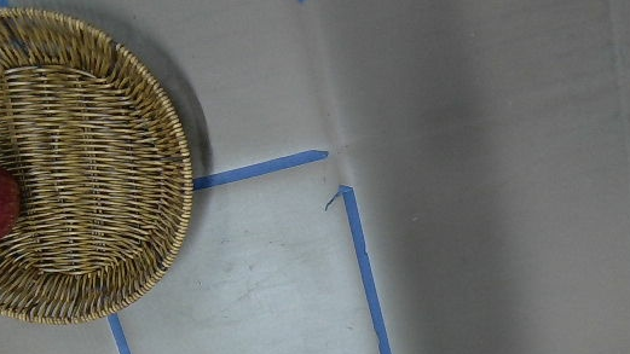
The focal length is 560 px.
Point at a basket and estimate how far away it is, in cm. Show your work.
Location: (53, 100)
Opposite edges: (71, 18), (71, 323)
Size in pixels = 323 - 18 = 305 px
Actual size: about 24.4 cm
Depth = focal length * actual size / size in pixels = 560 * 24.4 / 305 = 44.8 cm
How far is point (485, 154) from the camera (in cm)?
47.4
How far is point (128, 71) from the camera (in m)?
0.436
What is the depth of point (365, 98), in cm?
46.4
